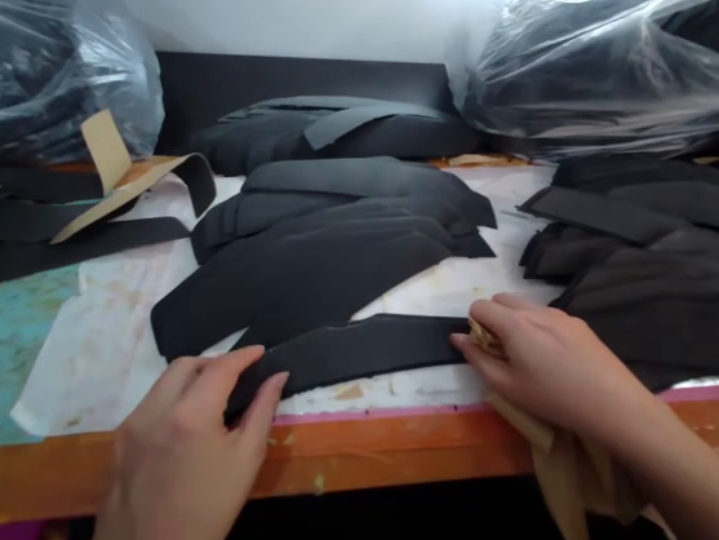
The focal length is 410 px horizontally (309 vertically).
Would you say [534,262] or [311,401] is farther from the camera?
[534,262]

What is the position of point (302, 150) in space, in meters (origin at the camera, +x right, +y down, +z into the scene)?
(-0.055, -0.154, 0.381)

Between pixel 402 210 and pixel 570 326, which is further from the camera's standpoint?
pixel 402 210

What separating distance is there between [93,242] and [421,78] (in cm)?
45.2

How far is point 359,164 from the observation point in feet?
1.178

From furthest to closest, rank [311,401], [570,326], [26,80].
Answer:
[26,80] → [311,401] → [570,326]

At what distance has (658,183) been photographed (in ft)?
1.078

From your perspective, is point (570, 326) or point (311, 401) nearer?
point (570, 326)

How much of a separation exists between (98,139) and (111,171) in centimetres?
3.9

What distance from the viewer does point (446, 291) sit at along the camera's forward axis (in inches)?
13.32

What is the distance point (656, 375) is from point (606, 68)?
295 millimetres

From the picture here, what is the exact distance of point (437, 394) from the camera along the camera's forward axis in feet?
0.985

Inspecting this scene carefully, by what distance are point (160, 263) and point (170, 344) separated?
90mm

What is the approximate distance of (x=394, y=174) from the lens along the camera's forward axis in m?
0.361

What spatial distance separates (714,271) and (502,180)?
208 mm

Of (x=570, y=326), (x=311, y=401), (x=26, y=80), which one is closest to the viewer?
(x=570, y=326)

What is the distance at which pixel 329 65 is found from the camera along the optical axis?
19.42 inches

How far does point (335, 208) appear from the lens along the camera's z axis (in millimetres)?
335

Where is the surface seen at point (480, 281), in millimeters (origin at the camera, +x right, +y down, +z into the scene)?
(103, 12, 343)

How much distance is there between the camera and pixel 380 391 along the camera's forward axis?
300 millimetres

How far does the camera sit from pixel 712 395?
0.992 ft

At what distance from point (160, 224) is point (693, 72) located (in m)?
0.431

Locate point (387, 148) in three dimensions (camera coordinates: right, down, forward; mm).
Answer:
(29, -164, 392)
